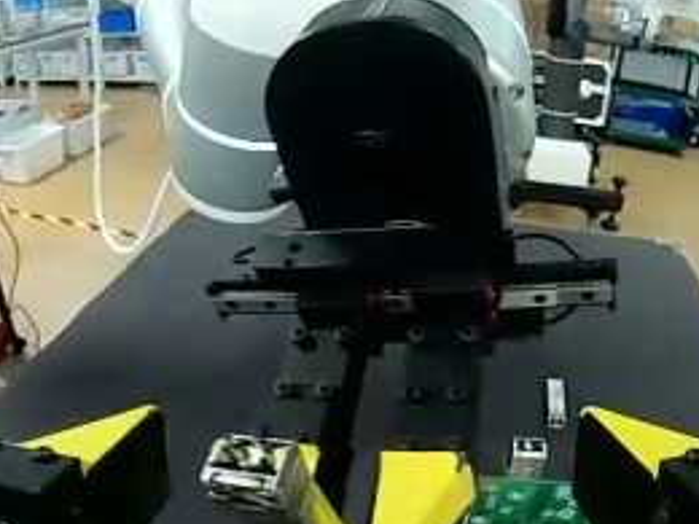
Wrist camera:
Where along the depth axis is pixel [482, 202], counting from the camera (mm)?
approximately 169 millimeters
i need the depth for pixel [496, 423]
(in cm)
approximately 43 centimeters
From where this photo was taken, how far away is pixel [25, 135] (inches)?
approximately 109 inches
